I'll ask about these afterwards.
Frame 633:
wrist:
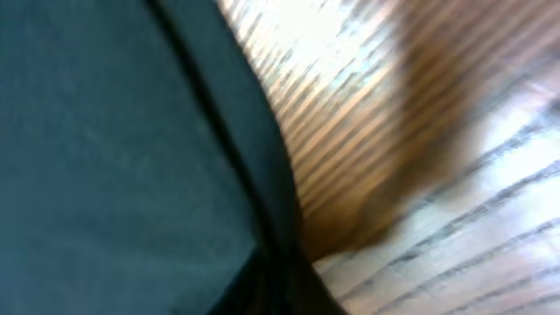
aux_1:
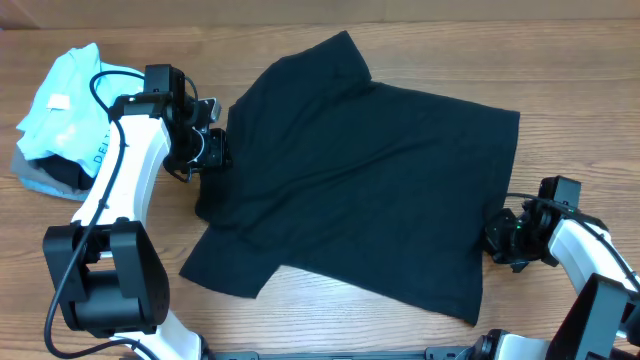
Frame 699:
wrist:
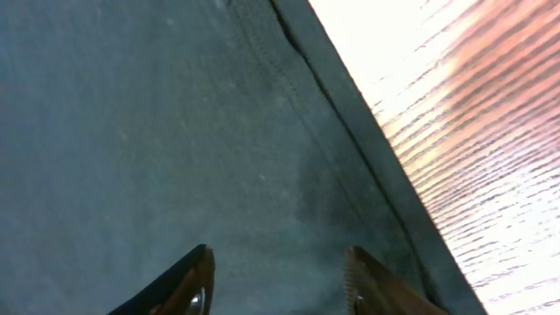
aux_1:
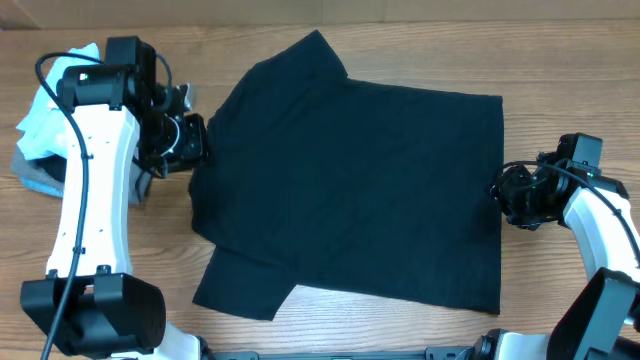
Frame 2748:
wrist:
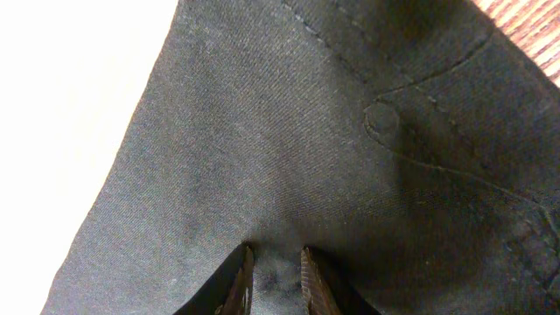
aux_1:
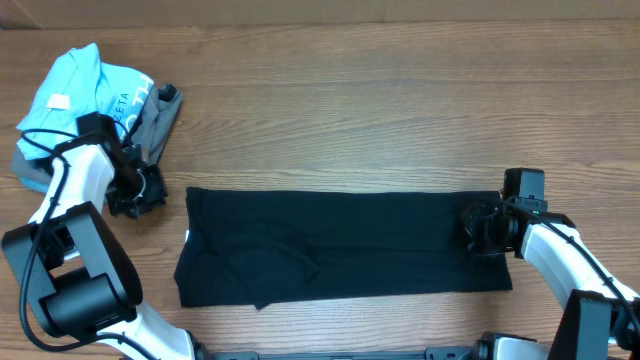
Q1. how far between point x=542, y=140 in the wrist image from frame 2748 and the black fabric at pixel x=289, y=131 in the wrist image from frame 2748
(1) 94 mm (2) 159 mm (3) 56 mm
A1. (3) 56 mm

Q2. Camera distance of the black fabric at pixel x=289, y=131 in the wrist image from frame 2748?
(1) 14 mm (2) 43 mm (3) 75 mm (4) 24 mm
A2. (3) 75 mm

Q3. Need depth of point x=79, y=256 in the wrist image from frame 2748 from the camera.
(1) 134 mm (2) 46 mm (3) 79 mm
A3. (1) 134 mm

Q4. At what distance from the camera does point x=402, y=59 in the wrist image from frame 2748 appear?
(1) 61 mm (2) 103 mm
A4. (1) 61 mm

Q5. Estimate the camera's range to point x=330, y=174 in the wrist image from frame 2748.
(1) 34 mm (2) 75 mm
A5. (2) 75 mm

